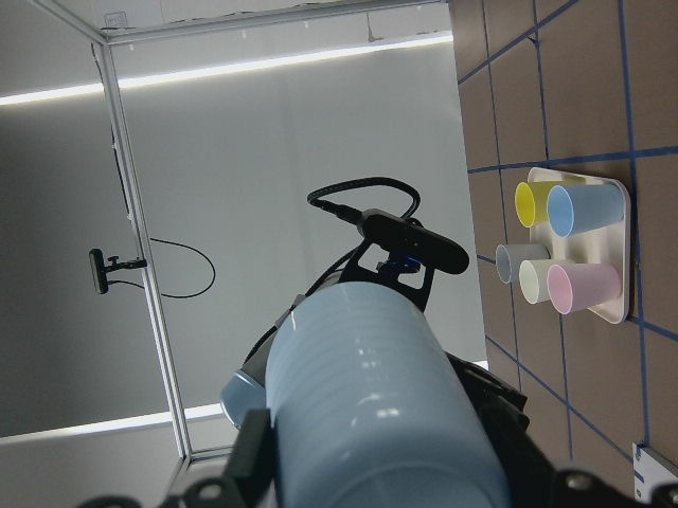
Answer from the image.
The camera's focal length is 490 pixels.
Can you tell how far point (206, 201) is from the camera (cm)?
167.3 cm.
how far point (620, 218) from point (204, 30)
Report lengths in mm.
1151 mm.
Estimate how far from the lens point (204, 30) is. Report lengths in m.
1.344 m.
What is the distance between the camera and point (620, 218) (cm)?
69.5 cm.
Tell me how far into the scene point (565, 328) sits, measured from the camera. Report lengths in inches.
36.9 in.
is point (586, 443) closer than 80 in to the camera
Yep.
